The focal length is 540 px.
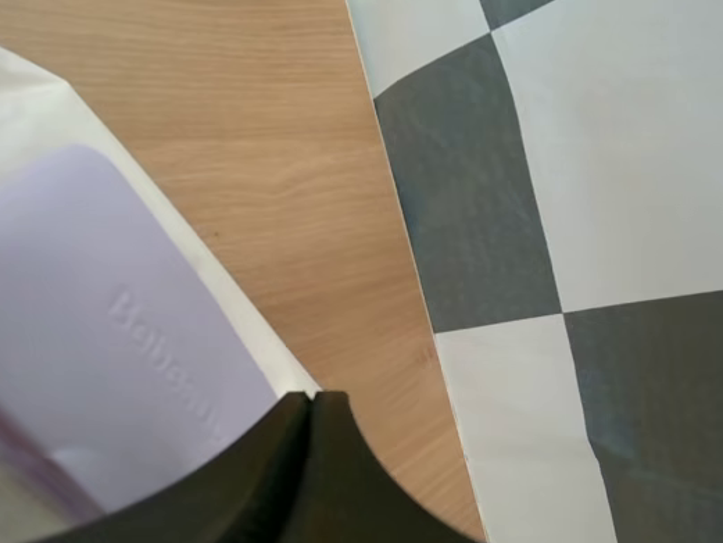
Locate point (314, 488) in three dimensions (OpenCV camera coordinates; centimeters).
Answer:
(-0.6, 2.9, 7.2)

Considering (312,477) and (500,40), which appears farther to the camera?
(500,40)

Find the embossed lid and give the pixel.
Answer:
(97, 327)

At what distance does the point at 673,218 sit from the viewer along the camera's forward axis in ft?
0.713

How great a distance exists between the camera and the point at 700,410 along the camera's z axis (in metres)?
0.216

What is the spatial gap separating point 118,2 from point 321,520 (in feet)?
0.869

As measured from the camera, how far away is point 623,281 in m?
0.245

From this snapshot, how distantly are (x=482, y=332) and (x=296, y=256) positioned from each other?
0.118 metres

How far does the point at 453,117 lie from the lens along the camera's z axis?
30.8cm

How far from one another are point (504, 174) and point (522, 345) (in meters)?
0.095

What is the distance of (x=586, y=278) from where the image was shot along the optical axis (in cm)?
26.3

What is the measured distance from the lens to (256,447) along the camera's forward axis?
0.286ft

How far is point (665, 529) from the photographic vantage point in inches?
9.42

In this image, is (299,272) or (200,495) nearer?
(200,495)

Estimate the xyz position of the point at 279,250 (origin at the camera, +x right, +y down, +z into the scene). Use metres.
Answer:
(-0.042, -0.011, 0.279)

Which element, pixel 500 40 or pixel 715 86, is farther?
pixel 500 40

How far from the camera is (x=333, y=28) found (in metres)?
0.330

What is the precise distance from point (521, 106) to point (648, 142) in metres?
0.074
